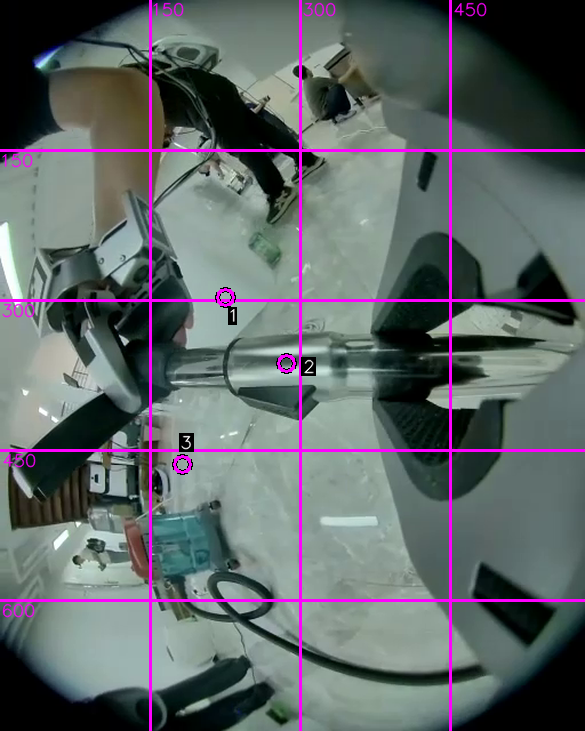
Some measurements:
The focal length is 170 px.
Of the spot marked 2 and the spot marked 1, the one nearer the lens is the spot marked 2.
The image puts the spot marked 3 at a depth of 1114 mm.
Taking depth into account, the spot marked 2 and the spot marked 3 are 1523 mm apart.
